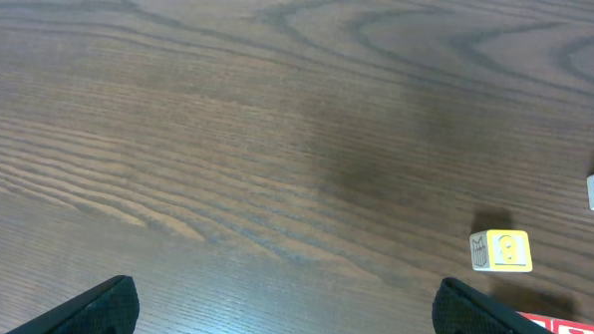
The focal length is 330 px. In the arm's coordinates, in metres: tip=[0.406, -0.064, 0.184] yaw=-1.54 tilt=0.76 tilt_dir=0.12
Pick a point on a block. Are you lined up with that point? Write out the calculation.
Block: pixel (500, 247)
Going straight down, the gripper lands at: (298, 284)
Offset right in the picture ≈ 0.153 m
Offset up in the picture ≈ 0.028 m
Picture right, in the arm's axes = (cos(yaw), sin(yaw)) = (cos(-1.54), sin(-1.54)) = (0.031, -1.000)
Picture up, in the arm's axes = (-sin(yaw), cos(yaw)) = (1.000, 0.031)
Move = offset right × picture right + offset up × picture up = 0.153 × (0.031, -1.000) + 0.028 × (1.000, 0.031) = (0.033, -0.152) m
New position = tip + move = (0.406, -0.064) + (0.033, -0.152) = (0.439, -0.216) m
Length of the move = √(0.033² + (-0.152)²) = 0.156 m
Lined up (within 0.02 m)? 0.156 ≥ 0.02, so no
